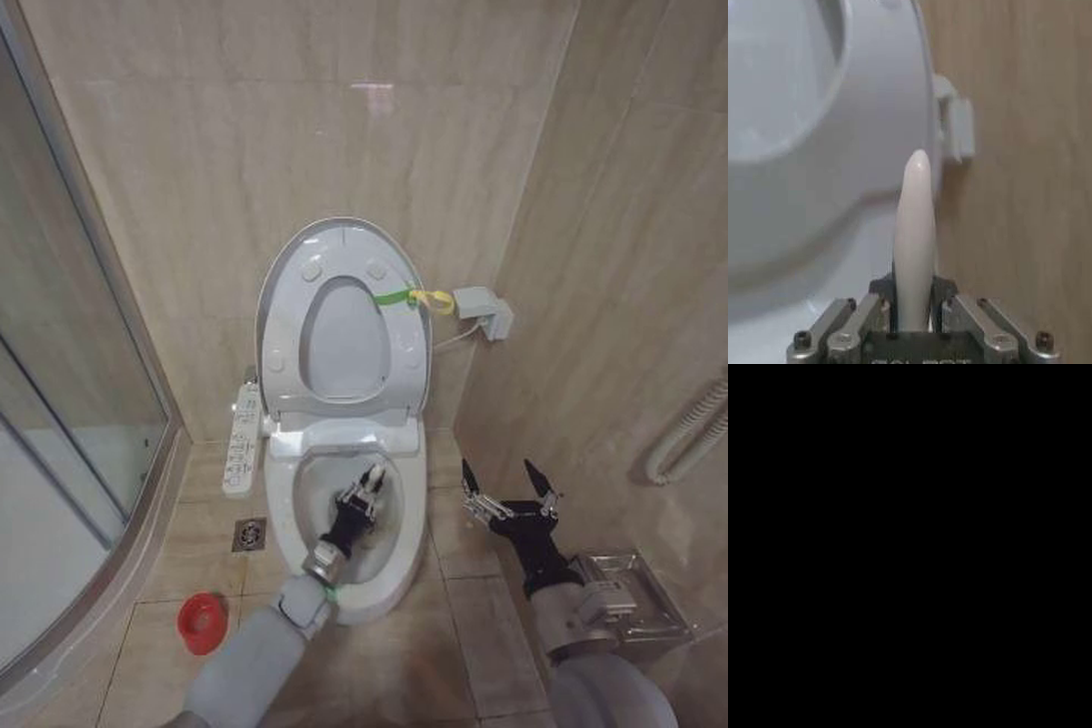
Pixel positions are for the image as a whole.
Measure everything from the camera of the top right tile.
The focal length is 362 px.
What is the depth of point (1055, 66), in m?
0.596
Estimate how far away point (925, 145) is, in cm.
39.6
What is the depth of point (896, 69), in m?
0.371
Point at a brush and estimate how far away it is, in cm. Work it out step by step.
Pixel: (915, 234)
Endpoints: (894, 240), (935, 240)
Size in the image = 935 - 894 = 41 px
True size ≈ 2.1 cm
Distance = focal length * true size / size in the image = 362 * 2.1 / 41 = 18.5 cm
